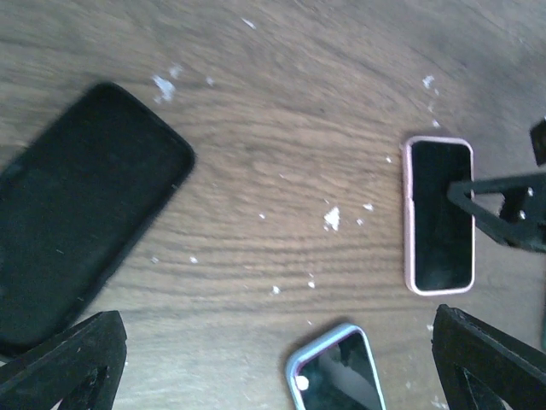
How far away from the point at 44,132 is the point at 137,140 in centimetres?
4.9

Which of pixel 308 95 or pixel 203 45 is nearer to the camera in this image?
pixel 203 45

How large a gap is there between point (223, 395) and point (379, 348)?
5.91 inches

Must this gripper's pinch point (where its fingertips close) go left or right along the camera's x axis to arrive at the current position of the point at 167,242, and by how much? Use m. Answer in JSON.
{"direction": "left", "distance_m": 0.071}

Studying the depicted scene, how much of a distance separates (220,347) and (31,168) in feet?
0.52

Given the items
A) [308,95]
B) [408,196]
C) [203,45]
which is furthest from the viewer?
[408,196]

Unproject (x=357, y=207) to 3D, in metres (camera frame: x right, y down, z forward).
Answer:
(0.073, -0.001, 0.299)

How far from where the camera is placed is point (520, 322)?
428 millimetres

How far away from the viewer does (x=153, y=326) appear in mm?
210

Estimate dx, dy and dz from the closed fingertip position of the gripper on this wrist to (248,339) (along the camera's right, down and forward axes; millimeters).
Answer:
(-21, 61, 147)

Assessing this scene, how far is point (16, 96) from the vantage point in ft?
0.59

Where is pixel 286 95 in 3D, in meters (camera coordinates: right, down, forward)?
(0.008, -0.090, 0.266)

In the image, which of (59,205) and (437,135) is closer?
(59,205)

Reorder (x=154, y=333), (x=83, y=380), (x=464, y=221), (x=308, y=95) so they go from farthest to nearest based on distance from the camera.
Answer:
(x=464, y=221)
(x=308, y=95)
(x=154, y=333)
(x=83, y=380)

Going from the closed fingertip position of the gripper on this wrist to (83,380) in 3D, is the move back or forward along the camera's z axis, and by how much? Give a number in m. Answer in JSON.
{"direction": "back", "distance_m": 0.020}

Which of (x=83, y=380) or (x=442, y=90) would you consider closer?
(x=83, y=380)

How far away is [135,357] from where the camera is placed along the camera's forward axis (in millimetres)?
205

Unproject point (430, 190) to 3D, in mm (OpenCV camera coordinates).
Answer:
(153, -18, 330)

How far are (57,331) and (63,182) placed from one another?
8.2cm

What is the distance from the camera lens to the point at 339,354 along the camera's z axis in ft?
0.88

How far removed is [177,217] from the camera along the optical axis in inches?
8.69

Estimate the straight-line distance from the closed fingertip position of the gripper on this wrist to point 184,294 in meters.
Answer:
0.14

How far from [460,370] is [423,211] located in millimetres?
265

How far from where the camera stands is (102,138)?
0.19 meters

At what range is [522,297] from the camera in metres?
0.43

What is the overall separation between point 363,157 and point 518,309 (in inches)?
12.52

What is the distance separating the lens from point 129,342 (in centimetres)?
20.3
